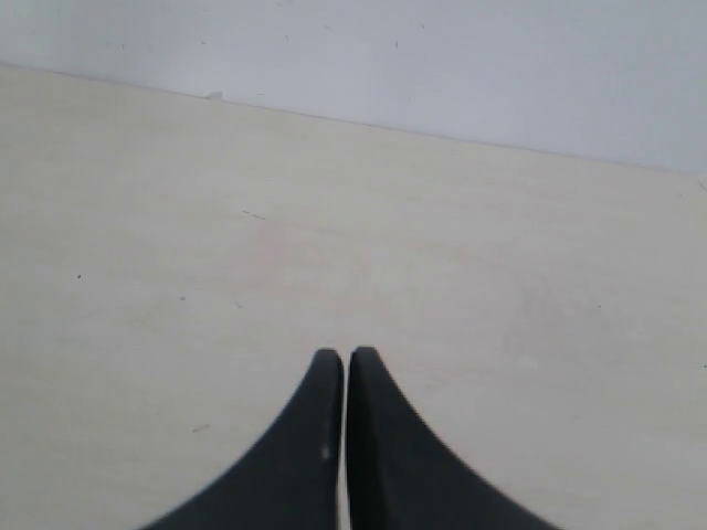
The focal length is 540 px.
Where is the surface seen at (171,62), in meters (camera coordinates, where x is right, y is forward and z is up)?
(-0.213, 0.649, 0.212)

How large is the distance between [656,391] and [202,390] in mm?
291

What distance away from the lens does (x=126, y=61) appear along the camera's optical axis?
25.79 inches

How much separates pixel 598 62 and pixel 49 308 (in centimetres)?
56.5

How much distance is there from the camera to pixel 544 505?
28.6 cm

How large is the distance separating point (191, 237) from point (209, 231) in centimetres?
1.6

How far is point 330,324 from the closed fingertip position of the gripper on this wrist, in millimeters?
258

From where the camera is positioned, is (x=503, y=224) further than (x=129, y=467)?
Yes

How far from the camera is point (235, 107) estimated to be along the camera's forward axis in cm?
66.4

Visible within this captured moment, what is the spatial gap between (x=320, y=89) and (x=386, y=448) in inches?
23.88

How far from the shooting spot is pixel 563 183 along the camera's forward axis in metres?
0.598

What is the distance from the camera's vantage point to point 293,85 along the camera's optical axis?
0.647 meters

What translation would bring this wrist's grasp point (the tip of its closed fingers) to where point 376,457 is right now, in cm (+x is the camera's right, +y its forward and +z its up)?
(0.4, -4.4, 0.2)

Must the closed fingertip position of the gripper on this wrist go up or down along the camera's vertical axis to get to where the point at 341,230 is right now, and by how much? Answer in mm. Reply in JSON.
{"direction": "up", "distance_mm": 41}

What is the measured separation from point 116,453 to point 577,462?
0.250m

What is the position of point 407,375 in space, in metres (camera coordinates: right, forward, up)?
(0.035, 0.347, -0.086)

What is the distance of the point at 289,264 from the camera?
425 millimetres

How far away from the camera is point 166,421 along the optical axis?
30.0 cm

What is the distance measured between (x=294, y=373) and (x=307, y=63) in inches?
16.07

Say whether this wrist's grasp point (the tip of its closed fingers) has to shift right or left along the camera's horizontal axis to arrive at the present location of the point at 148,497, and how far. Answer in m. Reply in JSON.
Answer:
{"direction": "left", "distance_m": 0.097}

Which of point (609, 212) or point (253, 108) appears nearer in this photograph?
point (609, 212)

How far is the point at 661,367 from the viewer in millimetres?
382

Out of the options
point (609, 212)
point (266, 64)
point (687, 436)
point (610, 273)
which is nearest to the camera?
point (687, 436)

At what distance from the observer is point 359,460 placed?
92mm

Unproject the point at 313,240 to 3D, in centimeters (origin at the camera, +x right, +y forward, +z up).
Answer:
(-3.2, 45.5, 0.1)

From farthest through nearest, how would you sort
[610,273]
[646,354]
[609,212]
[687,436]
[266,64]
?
[266,64] → [609,212] → [610,273] → [646,354] → [687,436]

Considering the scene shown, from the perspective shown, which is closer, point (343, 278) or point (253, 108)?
point (343, 278)
